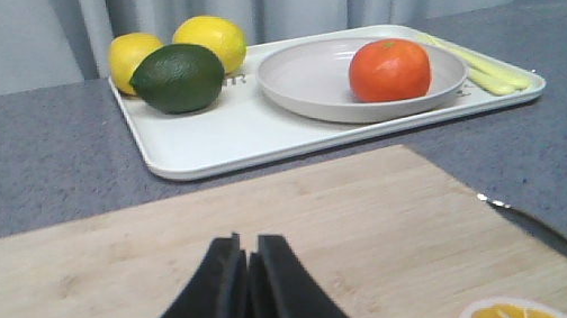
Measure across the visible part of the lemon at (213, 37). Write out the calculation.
Actual size: about 7.3 cm
Edge pixels: (185, 21), (244, 56)
Apparent size = sqrt((244 - 185)^2 + (56 - 21)^2) = 69 px
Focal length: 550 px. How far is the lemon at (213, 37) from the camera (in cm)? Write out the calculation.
Distance from the camera = focal length * actual size / apparent size = 550 * 7.3 / 69 = 58.2 cm
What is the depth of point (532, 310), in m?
0.26
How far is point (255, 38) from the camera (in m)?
0.72
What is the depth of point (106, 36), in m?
0.63
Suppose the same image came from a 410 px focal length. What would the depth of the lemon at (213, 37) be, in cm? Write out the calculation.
Distance from the camera = focal length * actual size / apparent size = 410 * 7.3 / 69 = 43.4 cm
